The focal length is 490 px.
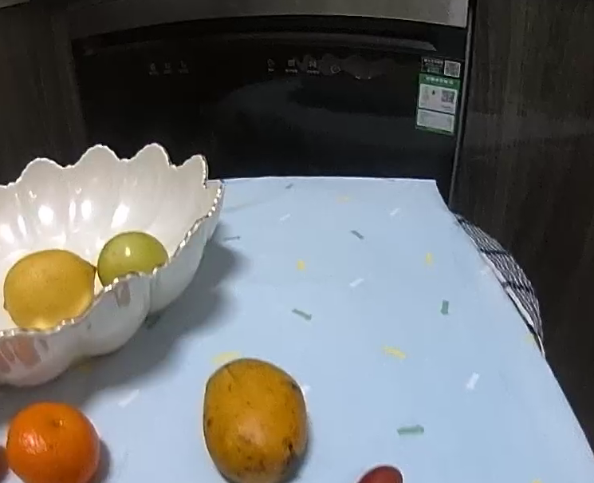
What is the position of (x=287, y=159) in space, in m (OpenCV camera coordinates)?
(-0.012, -0.107, 0.632)

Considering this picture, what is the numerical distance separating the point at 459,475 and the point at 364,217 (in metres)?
0.26

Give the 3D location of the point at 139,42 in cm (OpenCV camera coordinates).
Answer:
(-21.7, -29.6, 64.1)

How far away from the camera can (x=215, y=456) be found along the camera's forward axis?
0.637 ft

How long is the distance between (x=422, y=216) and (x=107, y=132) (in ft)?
1.81

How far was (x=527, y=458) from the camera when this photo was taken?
20.0 centimetres

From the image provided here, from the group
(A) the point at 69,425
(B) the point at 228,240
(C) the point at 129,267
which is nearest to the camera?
(A) the point at 69,425

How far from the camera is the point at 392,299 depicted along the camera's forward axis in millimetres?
321

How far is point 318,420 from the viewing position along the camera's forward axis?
0.23 meters

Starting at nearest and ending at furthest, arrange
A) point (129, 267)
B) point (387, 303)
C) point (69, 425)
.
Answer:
point (69, 425) → point (129, 267) → point (387, 303)

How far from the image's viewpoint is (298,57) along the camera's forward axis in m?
0.56

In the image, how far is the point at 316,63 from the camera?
0.55 m

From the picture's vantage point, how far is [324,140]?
0.59m

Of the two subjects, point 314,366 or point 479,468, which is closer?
point 479,468

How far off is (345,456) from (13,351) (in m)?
0.17

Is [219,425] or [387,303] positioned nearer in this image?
[219,425]

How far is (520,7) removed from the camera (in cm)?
41.9

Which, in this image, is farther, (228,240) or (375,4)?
(375,4)

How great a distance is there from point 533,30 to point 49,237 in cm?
49.4

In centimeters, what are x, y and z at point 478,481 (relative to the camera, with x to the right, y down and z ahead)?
(8.4, 10.5, 19.2)

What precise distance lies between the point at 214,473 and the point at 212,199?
7.08 inches

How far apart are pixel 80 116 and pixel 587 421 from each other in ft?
2.99

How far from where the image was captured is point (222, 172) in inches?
27.06
